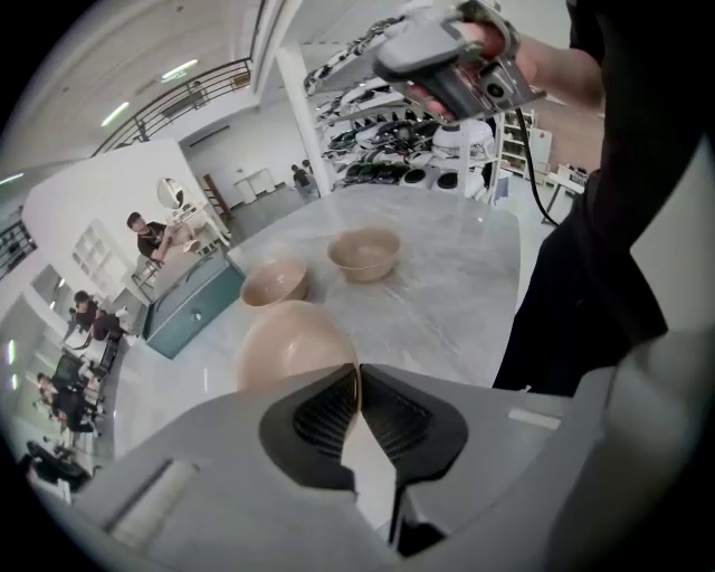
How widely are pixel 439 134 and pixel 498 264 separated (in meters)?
1.13

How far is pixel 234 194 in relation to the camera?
14.031 feet

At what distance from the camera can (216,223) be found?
2443 millimetres

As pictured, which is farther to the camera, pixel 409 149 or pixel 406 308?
pixel 409 149

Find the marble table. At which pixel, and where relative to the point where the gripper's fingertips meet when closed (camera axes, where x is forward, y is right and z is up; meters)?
[448,302], offset (0.108, 0.123, 0.025)

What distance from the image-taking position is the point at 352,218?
0.45m

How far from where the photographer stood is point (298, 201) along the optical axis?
11.204ft

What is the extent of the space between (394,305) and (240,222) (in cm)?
435.1

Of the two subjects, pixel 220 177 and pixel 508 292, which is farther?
pixel 220 177

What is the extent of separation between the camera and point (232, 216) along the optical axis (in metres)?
3.98

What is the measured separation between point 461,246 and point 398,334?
219 millimetres

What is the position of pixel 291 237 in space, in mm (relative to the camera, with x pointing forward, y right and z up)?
(449, -182, 126)

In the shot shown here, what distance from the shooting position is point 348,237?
305mm

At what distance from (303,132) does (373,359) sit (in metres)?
2.91

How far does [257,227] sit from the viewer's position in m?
2.87

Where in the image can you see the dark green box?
(196, 307)

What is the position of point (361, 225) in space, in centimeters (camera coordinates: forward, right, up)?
(41.4, 1.5, 14.5)

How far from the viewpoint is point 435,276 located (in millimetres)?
253

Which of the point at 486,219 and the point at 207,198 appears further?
the point at 207,198
